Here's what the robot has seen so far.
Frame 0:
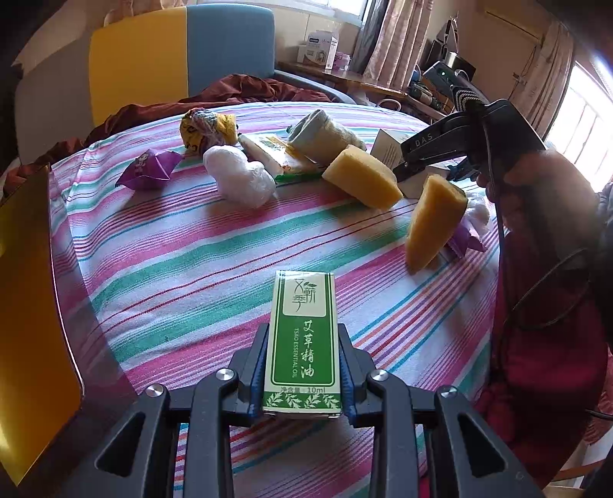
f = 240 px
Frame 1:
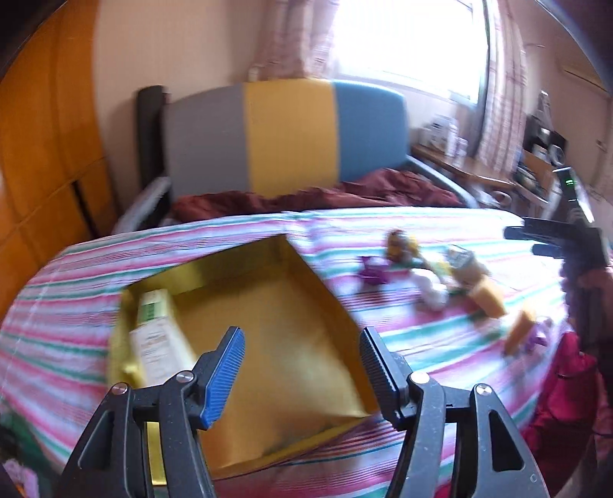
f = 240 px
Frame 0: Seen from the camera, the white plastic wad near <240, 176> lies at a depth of 17.2cm.
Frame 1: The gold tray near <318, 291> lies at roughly 29.8cm from the camera.
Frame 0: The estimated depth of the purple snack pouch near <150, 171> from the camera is 16.0cm.
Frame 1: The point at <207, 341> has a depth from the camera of 27.4cm.
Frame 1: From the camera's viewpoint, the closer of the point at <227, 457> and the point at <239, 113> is the point at <227, 457>.
